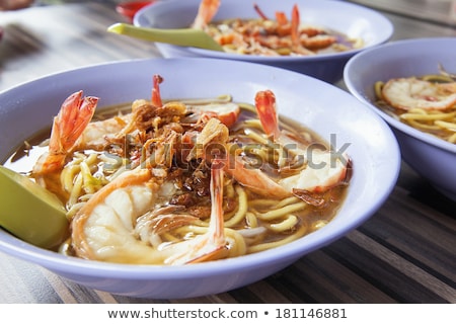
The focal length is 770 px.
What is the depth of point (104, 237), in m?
0.347
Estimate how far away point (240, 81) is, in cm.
48.2
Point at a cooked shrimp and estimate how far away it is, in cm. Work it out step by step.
Position in the image: (143, 223)
Edge pixels: (72, 223), (238, 237)
Span in the image = √((238 − 72)² + (237 − 223)²) = 167 px
Real span ≈ 7.7 cm
Distance from the camera = focal length × real span / span in the image = 770 × 7.7 / 167 = 35.5 cm
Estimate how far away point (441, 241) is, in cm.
38.8
